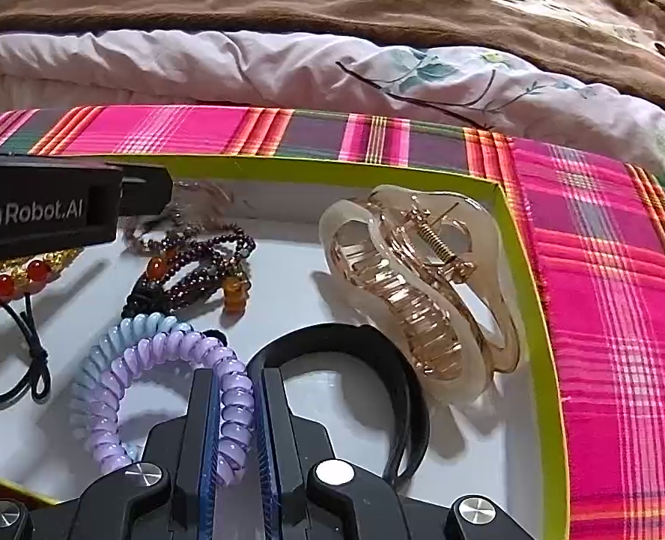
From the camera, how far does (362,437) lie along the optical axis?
0.472ft

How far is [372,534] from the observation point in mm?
65

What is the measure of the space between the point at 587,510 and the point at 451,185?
14.1cm

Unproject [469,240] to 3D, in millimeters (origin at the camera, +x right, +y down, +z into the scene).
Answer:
(46, -10, 149)

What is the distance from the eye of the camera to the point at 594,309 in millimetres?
190

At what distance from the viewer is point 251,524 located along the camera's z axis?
4.76 inches

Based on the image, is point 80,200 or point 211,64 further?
point 211,64

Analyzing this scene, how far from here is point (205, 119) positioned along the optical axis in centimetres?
28.3

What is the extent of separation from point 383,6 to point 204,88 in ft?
1.077

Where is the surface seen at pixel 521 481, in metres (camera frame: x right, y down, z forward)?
(0.064, 0.066, 0.128)

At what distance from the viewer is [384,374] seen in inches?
6.07

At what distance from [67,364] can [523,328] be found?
0.167m

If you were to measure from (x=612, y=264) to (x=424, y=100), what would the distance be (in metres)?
0.343

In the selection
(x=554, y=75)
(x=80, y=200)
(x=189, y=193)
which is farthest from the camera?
(x=554, y=75)

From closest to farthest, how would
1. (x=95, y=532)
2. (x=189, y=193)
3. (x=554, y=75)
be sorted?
(x=95, y=532) → (x=189, y=193) → (x=554, y=75)

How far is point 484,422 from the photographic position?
5.91 inches

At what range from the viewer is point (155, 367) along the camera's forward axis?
155 mm

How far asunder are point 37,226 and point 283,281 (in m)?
0.122

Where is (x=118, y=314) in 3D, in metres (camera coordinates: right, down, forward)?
(-0.085, 0.018, 0.170)

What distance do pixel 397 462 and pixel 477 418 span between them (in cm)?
4.3

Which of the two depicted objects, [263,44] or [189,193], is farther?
[263,44]

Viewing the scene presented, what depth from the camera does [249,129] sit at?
0.274m

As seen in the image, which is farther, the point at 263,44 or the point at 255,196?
the point at 263,44
